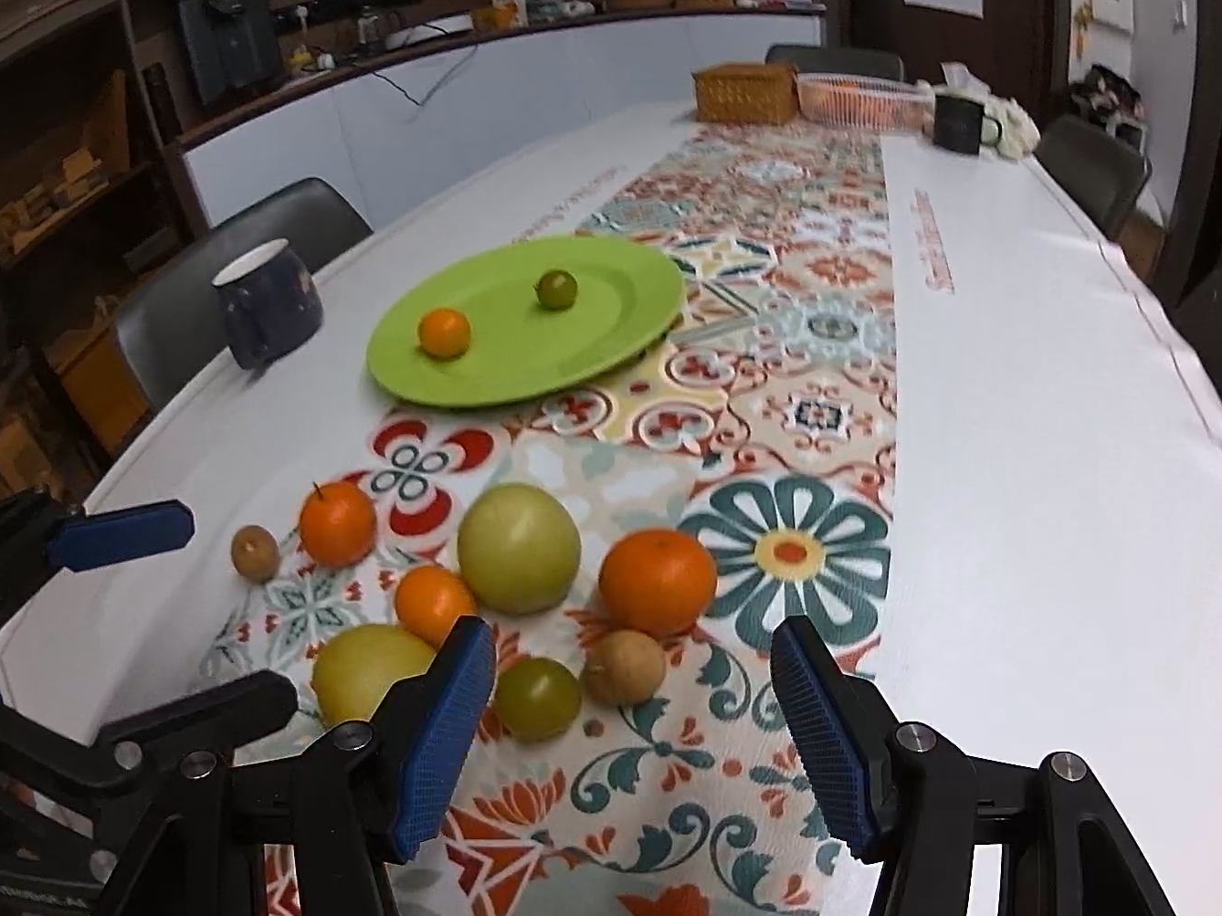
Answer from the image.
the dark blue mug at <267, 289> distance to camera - 368 mm.
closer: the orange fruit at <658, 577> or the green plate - The orange fruit.
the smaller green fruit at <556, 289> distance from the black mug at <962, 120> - 759 mm.
